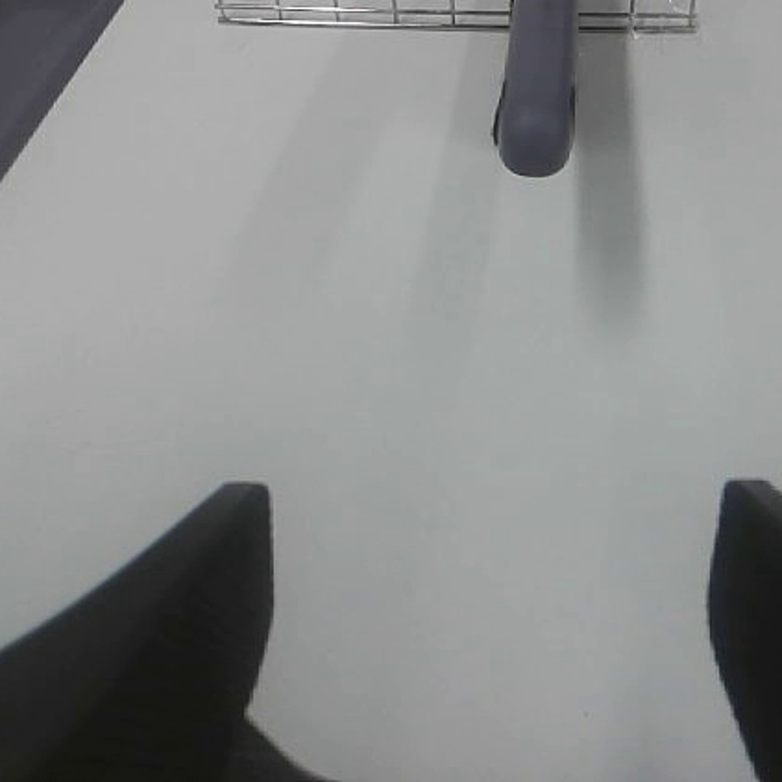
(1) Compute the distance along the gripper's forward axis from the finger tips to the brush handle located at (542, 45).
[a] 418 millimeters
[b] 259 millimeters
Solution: b
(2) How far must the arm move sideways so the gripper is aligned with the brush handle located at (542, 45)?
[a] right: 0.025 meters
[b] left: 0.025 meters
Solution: a
